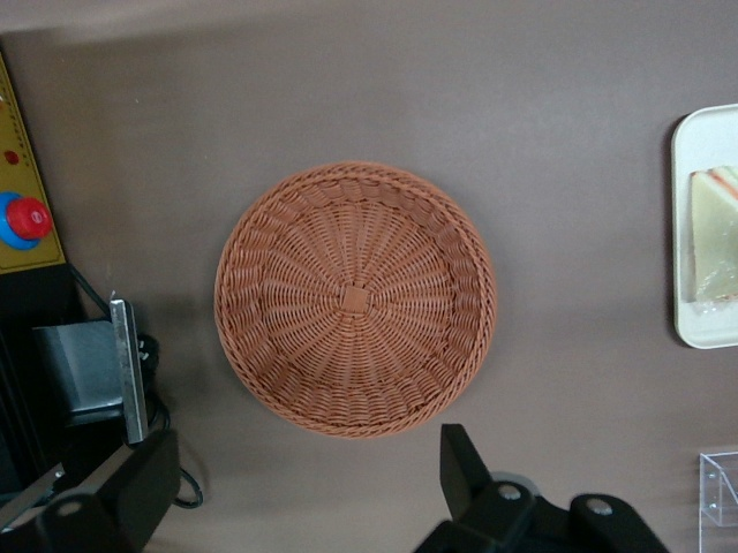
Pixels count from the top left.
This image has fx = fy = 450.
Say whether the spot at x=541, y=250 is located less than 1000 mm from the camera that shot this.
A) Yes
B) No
A) Yes
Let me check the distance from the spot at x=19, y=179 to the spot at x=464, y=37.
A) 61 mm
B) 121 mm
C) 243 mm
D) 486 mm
D) 486 mm
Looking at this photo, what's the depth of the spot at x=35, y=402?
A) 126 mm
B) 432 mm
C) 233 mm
B) 432 mm
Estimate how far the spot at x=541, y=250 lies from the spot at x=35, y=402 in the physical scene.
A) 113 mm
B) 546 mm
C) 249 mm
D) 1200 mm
B) 546 mm
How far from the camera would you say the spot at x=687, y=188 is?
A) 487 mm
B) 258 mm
A) 487 mm
